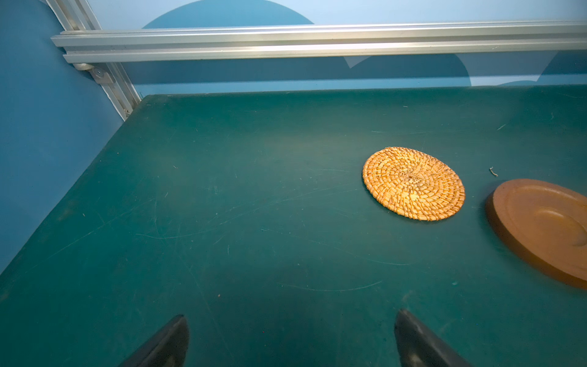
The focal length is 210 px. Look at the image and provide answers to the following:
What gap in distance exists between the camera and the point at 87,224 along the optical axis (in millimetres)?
200

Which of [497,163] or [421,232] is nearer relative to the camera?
[421,232]

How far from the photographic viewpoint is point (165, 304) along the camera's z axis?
153mm

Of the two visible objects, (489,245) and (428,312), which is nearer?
(428,312)

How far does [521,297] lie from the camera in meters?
0.16

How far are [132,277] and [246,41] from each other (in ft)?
1.00

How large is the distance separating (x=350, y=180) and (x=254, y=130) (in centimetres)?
15.4

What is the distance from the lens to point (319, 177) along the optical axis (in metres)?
0.24

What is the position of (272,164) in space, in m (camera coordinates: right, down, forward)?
(-0.026, -0.020, 0.257)

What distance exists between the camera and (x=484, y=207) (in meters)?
0.22

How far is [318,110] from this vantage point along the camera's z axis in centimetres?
34.1

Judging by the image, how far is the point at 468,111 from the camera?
0.34 metres

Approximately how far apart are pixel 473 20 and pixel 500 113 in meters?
0.14

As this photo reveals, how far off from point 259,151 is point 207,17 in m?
0.22

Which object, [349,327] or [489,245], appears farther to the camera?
[489,245]

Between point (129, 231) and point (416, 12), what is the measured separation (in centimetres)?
46.2

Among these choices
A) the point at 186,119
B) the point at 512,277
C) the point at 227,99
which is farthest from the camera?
the point at 227,99

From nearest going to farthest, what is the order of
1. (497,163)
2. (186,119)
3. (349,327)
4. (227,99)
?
(349,327)
(497,163)
(186,119)
(227,99)

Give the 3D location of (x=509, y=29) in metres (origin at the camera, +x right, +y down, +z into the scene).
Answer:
(0.296, -0.197, 0.306)

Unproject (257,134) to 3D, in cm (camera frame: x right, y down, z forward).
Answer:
(-5.2, -6.3, 29.8)

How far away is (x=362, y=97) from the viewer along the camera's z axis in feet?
1.21

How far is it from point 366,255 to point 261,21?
1.130 ft

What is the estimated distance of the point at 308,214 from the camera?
208 millimetres
